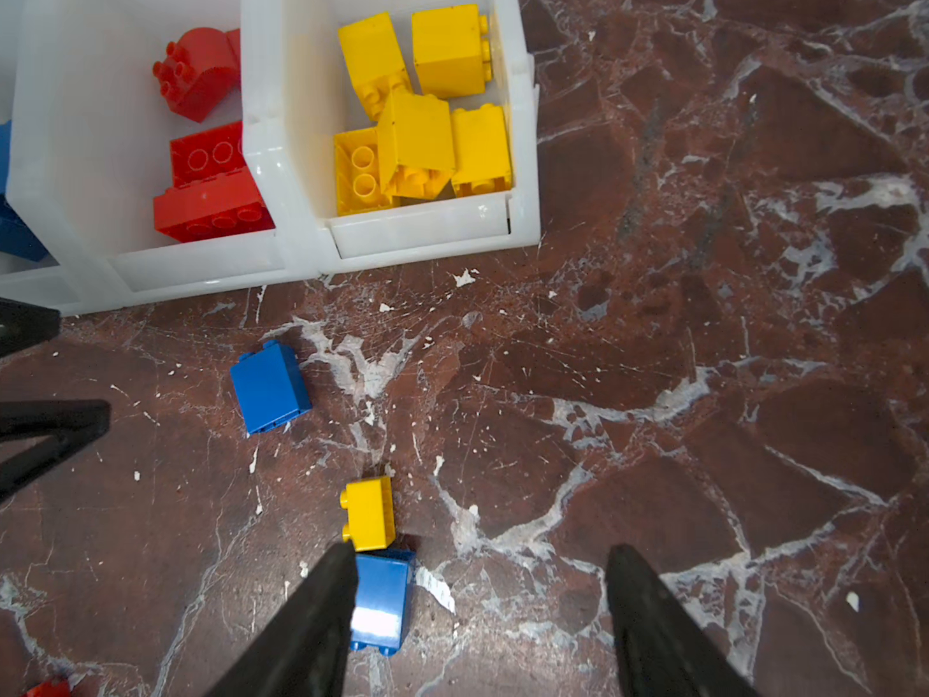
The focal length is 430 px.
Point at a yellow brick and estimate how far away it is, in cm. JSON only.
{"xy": [370, 42], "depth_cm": 24.9}
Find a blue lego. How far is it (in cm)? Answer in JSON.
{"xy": [272, 395], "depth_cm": 24.0}
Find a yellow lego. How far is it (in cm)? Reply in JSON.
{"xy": [450, 45], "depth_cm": 24.4}
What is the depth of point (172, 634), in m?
0.240
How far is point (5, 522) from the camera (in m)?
0.264
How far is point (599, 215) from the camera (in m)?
0.252
